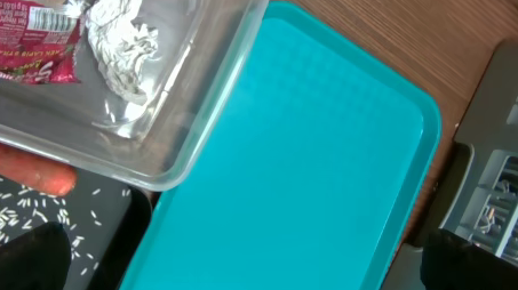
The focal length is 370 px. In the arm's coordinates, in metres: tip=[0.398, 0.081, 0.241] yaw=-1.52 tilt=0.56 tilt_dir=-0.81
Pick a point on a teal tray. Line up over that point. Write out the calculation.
Teal tray: at (272, 236)
Spot straight below the gripper: (121, 124)
Offset right in the picture ≈ 0.151 m
Offset up in the picture ≈ -0.128 m
Picture right, in the arm's axes = (cos(yaw), sin(yaw)) = (cos(-1.52), sin(-1.52)) = (0.051, -0.999)
Picture up, in the arm's axes = (-sin(yaw), cos(yaw)) = (0.999, 0.051)
Move = offset right × picture right + offset up × picture up = 0.151 × (0.051, -0.999) + (-0.128) × (0.999, 0.051) = (-0.120, -0.157) m
Target = tip + move = (0.398, 0.081) + (-0.120, -0.157) = (0.278, -0.076) m
Distance to move = √((-0.120)² + (-0.157)²) = 0.198 m
Lined up to begin with (within 0.02 m)? 0.198 ≥ 0.02, so no
